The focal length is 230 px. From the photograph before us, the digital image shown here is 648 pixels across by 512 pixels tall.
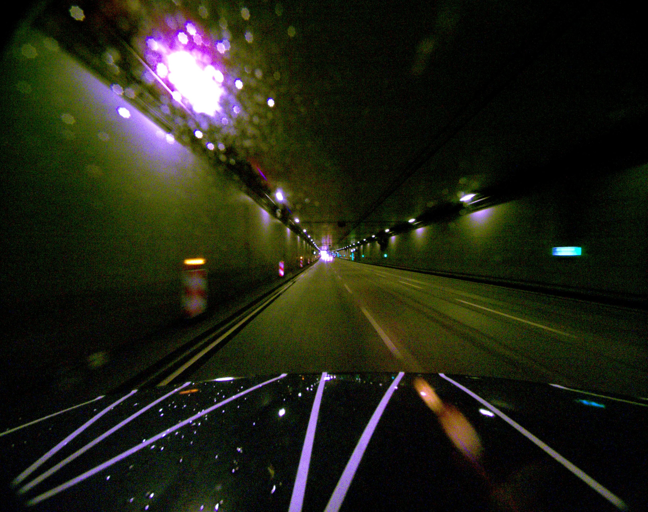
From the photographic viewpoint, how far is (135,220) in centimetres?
405

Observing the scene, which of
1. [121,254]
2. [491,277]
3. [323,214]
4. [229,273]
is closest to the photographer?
[121,254]

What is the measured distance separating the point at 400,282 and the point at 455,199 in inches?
232

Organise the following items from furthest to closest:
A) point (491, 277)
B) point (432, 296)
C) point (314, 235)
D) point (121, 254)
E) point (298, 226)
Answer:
point (314, 235)
point (298, 226)
point (491, 277)
point (432, 296)
point (121, 254)

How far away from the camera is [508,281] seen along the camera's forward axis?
11299 millimetres

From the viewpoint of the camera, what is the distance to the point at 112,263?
11.8 feet

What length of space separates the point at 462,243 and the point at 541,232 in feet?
18.0

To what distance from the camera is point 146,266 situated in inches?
169

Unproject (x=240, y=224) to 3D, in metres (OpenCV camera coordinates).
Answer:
(-3.35, -1.34, 8.96)

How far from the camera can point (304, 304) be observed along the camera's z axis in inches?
324

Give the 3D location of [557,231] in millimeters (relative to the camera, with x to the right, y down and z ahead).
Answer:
(9115, -1046, 8932)

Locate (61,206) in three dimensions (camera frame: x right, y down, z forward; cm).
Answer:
(-339, -67, 292)

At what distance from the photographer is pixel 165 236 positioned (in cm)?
481

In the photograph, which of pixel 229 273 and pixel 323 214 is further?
pixel 323 214

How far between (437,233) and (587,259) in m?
10.9

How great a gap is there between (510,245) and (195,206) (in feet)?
44.6

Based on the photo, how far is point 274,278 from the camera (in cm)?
1470

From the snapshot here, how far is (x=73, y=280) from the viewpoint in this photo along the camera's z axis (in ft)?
10.0

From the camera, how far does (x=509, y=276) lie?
11.3 meters

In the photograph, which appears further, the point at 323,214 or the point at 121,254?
the point at 323,214

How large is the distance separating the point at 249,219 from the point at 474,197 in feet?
39.3

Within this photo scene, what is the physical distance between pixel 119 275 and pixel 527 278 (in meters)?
14.1

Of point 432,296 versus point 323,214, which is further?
point 323,214
